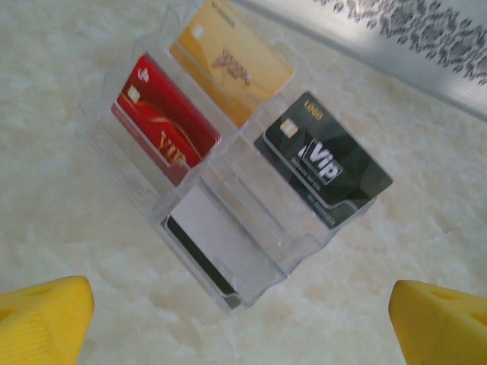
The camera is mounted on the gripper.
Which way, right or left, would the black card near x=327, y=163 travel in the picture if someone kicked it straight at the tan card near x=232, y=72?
Left
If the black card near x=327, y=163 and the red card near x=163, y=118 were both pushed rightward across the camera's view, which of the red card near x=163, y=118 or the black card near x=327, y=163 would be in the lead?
The black card
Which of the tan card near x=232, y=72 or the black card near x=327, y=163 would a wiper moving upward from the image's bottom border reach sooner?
The black card
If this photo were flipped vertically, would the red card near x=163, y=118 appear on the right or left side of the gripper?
Left
